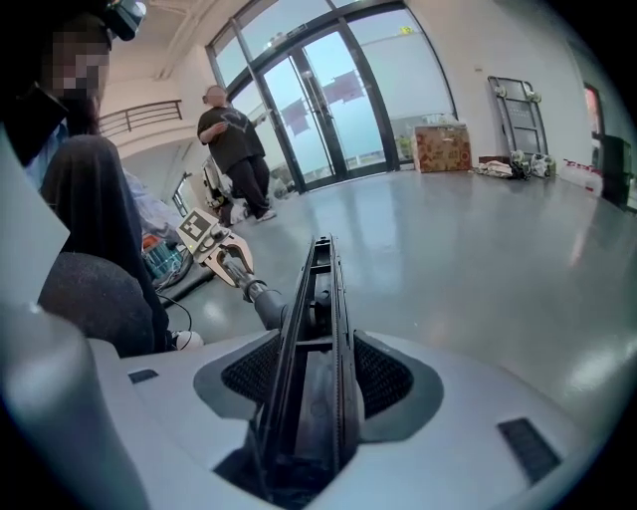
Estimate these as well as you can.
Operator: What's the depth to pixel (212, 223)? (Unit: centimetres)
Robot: Depth: 28.2 cm.
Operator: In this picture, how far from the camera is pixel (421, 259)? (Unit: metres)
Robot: Its depth is about 0.325 m.
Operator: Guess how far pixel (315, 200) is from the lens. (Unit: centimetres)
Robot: I'd say 147.7 cm.
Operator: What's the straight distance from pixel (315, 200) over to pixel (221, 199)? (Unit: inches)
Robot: They're about 82.6 in apart.
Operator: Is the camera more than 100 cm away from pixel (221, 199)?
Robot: yes
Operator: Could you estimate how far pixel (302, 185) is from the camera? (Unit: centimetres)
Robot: 249.3 cm.
